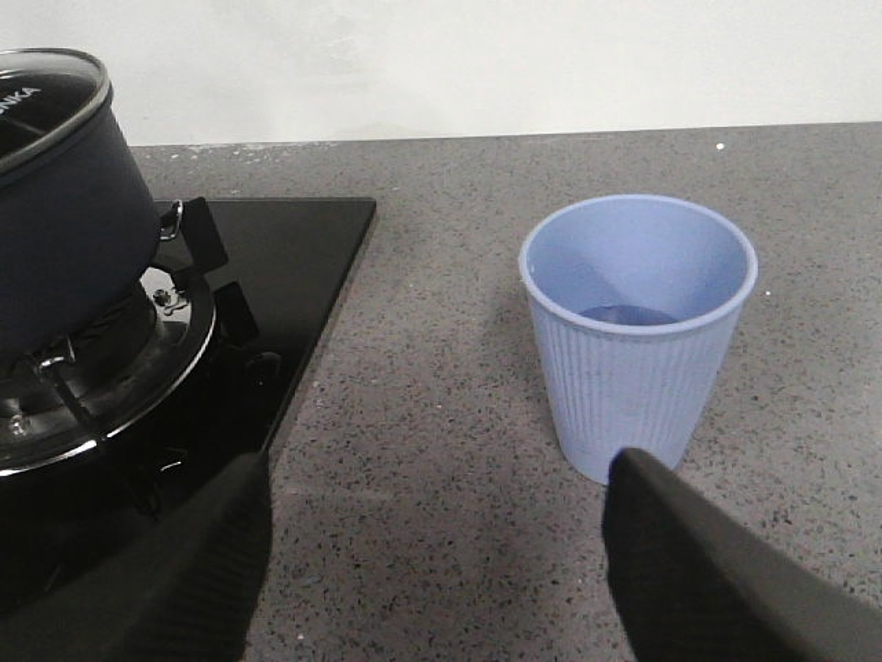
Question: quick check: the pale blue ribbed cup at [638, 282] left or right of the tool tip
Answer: Right.

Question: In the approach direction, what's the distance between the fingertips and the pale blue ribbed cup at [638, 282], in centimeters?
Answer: 18 centimeters.

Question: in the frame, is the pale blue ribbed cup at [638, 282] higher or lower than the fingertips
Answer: Higher.

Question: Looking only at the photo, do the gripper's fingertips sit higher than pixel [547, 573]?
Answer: Yes.

